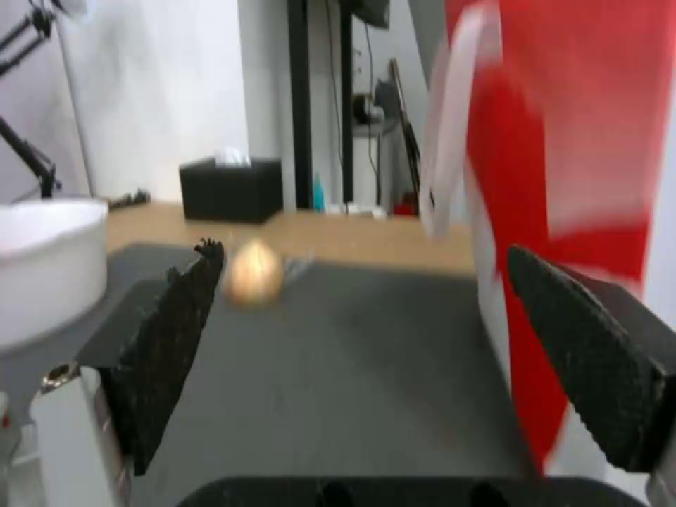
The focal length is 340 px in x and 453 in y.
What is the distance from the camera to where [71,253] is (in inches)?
16.36

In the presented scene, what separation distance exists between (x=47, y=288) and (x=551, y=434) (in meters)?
0.514

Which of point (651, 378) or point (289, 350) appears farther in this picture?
point (289, 350)

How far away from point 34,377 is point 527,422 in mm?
475

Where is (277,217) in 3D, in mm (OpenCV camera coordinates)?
(-144, -56, 802)

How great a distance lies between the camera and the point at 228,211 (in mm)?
760

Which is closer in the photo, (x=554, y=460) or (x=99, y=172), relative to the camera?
(x=554, y=460)

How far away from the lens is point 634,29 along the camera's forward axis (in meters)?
0.159

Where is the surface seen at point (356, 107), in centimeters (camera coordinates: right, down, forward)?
(10.7, -63.8, 205.4)

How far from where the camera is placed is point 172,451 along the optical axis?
28.5cm

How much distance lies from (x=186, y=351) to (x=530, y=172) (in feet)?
0.661

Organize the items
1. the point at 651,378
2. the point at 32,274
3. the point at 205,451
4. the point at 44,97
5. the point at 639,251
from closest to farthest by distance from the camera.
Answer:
the point at 651,378 < the point at 639,251 < the point at 205,451 < the point at 32,274 < the point at 44,97

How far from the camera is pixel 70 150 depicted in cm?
95.5

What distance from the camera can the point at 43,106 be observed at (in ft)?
3.068

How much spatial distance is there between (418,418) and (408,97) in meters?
2.701

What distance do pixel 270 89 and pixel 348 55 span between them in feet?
1.787

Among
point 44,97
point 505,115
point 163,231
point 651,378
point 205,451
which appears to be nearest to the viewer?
point 651,378

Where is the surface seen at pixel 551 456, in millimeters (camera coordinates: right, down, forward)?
(139, 102, 221)

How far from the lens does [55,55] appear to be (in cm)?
89.4

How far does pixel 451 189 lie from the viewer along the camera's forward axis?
252 mm

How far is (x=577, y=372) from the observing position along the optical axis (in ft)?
0.298

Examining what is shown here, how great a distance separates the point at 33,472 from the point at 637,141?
233mm

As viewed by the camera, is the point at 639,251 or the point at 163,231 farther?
the point at 163,231
